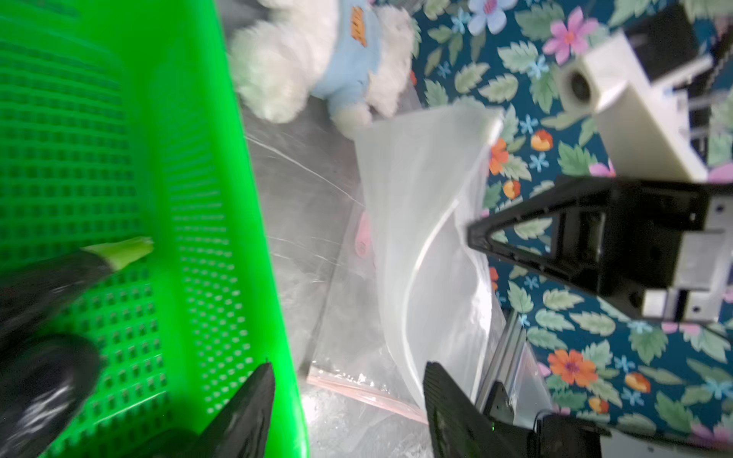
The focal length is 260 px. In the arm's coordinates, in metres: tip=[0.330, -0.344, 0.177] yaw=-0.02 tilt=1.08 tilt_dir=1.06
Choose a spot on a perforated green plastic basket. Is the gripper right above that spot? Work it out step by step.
Perforated green plastic basket: at (189, 158)
Spot straight below the gripper: (281, 369)
Offset right in the image ≈ -0.062 m
Offset up in the image ≈ 0.119 m
Image right, in the arm's axes = (cos(yaw), sin(yaw)) = (cos(-0.02), sin(-0.02)) = (1.000, -0.020)
Image up, in the arm's axes = (-sin(yaw), cos(yaw)) = (0.020, 1.000)
Move = offset right × image right + offset up × image up = -0.062 × (1.000, -0.020) + 0.119 × (0.020, 1.000) = (-0.060, 0.120) m
New position = tip + move = (0.330, -0.344) + (-0.060, 0.120) = (0.270, -0.224) m
Length of the move = √((-0.060)² + 0.120²) = 0.134 m
Lined up (within 0.02 m)? 0.134 ≥ 0.02, so no
